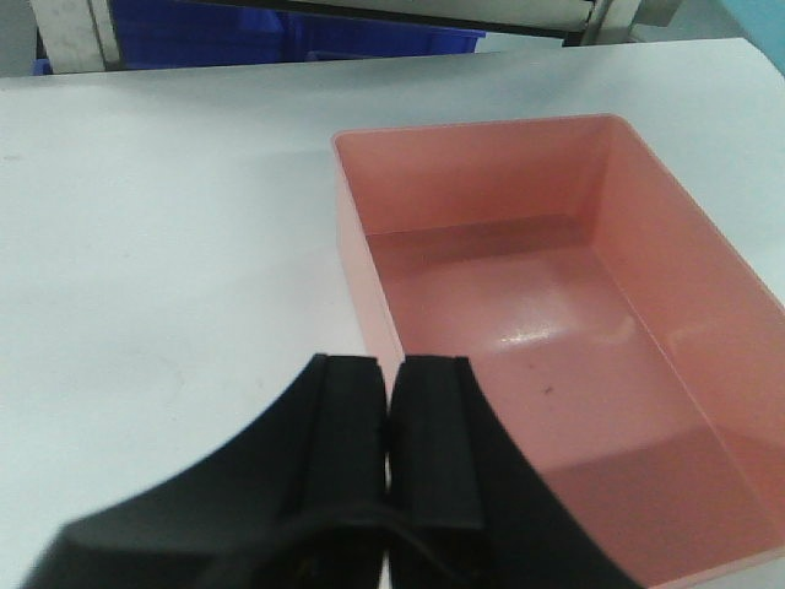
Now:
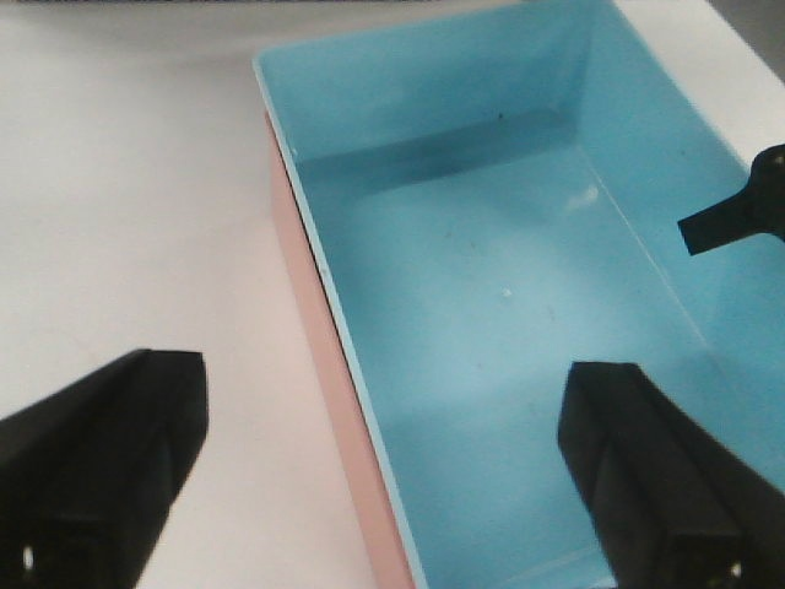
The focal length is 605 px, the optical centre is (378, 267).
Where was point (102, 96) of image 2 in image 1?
[185, 151]
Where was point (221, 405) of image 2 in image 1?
hidden
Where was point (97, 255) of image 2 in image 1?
[183, 281]
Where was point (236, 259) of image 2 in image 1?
[306, 282]
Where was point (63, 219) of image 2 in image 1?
[153, 251]
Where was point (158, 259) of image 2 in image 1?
[237, 283]
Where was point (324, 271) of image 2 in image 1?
moved
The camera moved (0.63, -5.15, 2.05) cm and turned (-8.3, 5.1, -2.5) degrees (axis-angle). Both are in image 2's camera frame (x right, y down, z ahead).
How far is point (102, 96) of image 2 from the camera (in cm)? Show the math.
Same point in image 1: (185, 151)
Lens distortion: small
With the camera's turn undone = (185, 151) rotated by (8.3, -5.1, 2.5) degrees = (122, 41)
Disparity in y = 41 - 96 = -55 px
Pixels from centre = 41 - 267 = -226 px
Depth = (focal length × move down - pixels from centre × move ahead) / disparity = (605 × (-5.15) - (-226) × 2.05) / (-55) = (-3115.75 - (-463.3)) / (-55) = -2652.45 / (-55) = 48.2 cm
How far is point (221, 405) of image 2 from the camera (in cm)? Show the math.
Same point in image 1: hidden, so can't triangulate
Estimated depth ≈ 36.6 cm
